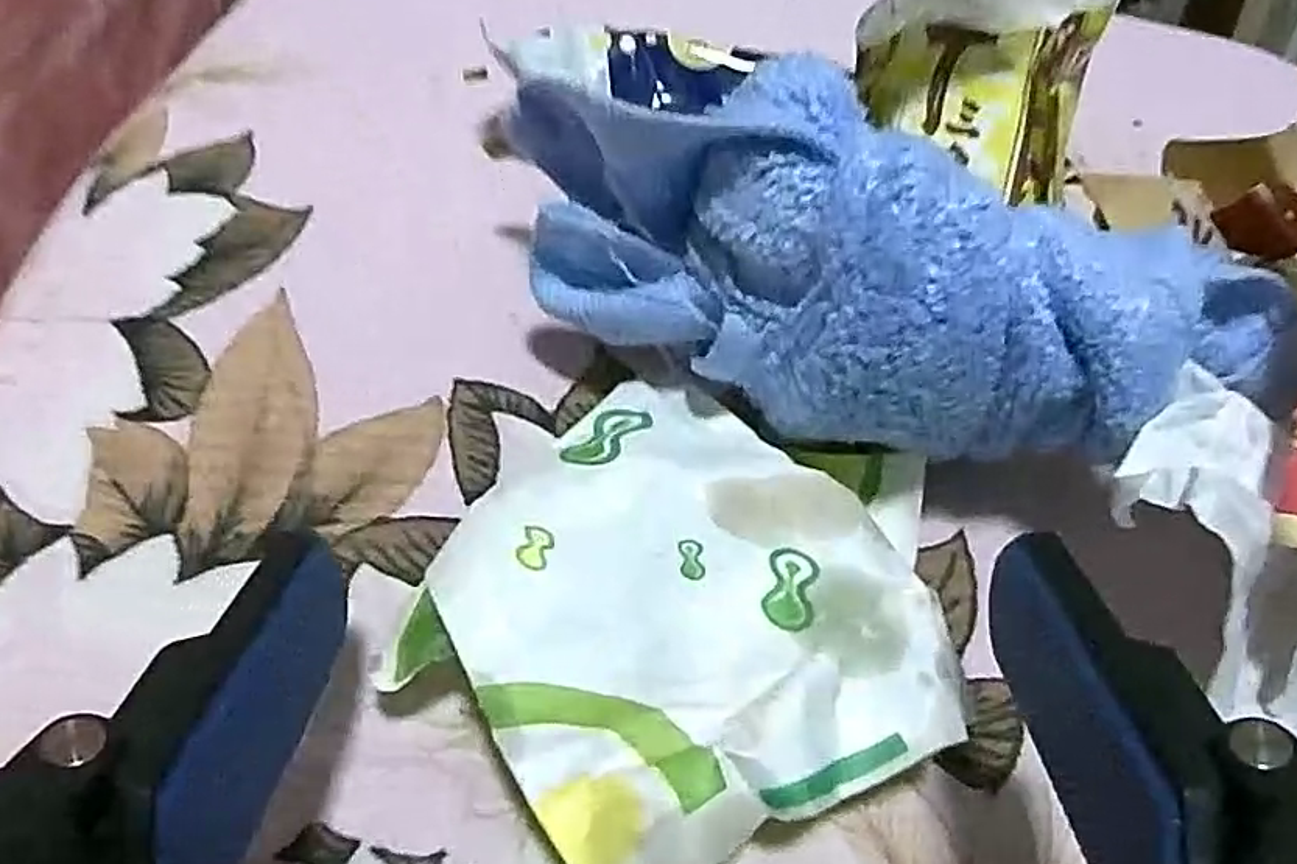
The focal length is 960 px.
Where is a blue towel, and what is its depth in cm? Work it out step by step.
Pixel: (822, 263)
Opposite edges: (813, 441), (948, 157)
Size in pixels = √((948 − 813)² + (441 − 157)²) = 314 px
Physical size ≈ 5.0 cm
Distance from the camera = focal length × physical size / size in pixels = 960 × 5.0 / 314 = 15.3 cm
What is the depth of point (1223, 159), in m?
0.19
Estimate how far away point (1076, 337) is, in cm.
13.3
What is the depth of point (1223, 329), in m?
0.15
